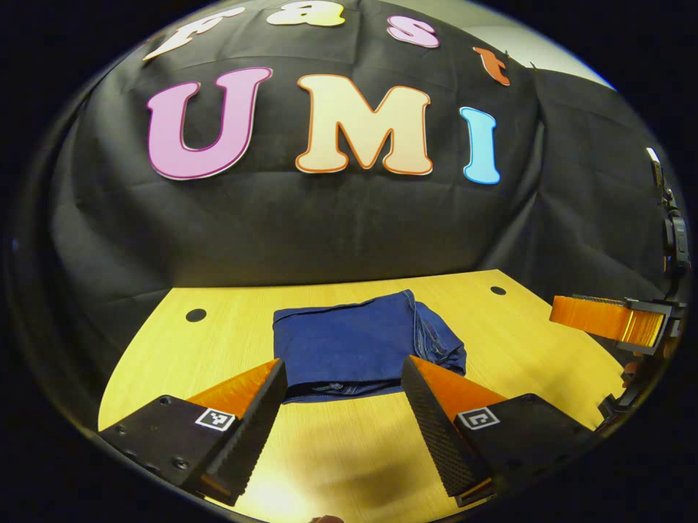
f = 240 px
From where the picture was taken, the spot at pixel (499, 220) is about 0.60 meters away.
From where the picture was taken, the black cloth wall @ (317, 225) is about 0.54 meters away.
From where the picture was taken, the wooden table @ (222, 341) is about 0.40 meters away.
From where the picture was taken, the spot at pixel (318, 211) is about 0.52 meters away.
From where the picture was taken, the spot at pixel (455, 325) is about 0.46 meters away.
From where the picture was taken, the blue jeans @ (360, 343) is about 0.37 meters away.
